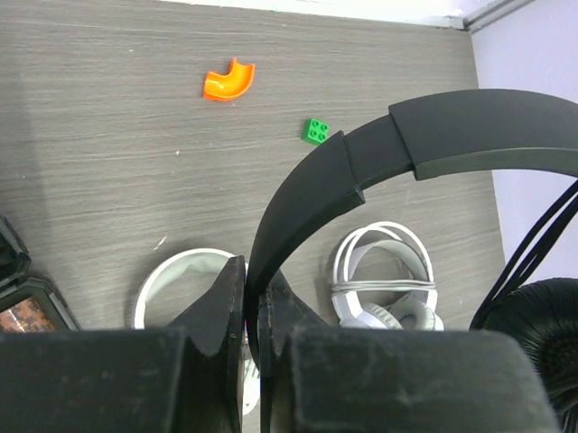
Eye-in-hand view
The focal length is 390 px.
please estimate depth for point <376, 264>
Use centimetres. 66.5
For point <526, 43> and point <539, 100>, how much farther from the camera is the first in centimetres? 68.2
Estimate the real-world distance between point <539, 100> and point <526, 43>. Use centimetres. 84.3
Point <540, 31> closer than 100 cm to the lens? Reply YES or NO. YES
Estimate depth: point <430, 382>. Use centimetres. 3.2
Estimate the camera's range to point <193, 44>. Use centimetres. 54.0
